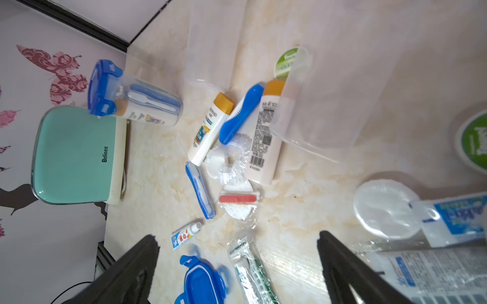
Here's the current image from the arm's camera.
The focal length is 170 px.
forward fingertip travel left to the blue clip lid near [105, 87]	21 cm
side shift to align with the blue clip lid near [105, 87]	Left by 20 cm
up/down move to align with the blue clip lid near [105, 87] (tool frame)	Up by 5 cm
